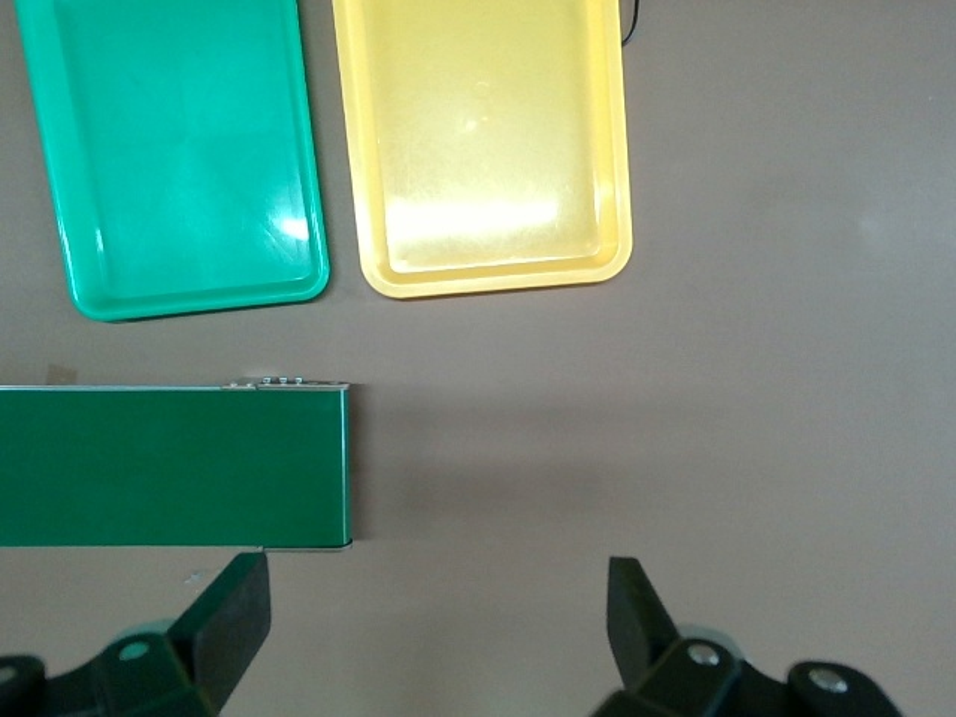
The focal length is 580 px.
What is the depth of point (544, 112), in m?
0.569
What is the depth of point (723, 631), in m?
0.639
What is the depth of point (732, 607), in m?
0.636
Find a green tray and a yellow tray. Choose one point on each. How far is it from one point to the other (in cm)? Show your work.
Green tray: at (171, 103), depth ~ 56.0 cm
Yellow tray: at (486, 103), depth ~ 56.7 cm
Gap in the image plane ~ 30.8 cm
Depth gap = 56.7 - 56.0 = 0.7 cm
Straight-line distance = sqrt(gap in the image plane**2 + depth gap**2) = sqrt(30.8**2 + 0.7**2) = 30.8 cm
